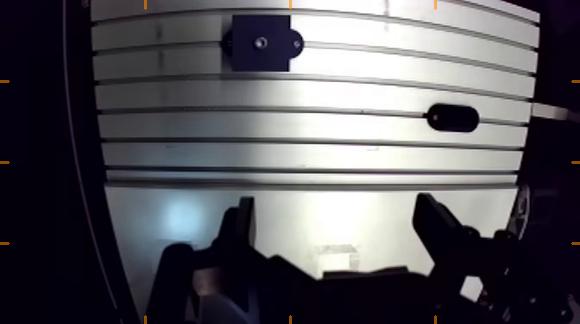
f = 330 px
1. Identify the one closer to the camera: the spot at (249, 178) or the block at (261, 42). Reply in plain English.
Going with the block at (261, 42).
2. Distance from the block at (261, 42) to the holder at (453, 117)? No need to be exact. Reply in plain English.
The distance is about 0.33 m.
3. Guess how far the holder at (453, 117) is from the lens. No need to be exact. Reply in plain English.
It's 0.48 m away.
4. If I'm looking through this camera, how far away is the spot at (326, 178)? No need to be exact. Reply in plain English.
It's roughly 0.54 m from the lens.
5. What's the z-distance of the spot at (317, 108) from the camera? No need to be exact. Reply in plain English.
That's 0.50 m.
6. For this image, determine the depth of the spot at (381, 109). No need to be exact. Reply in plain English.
It's 0.50 m away.
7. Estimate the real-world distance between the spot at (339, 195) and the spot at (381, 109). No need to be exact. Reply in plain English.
approx 0.16 m
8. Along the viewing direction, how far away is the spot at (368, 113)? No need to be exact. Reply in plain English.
0.51 m from the camera.
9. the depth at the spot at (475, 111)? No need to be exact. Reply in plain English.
The depth is 0.49 m.
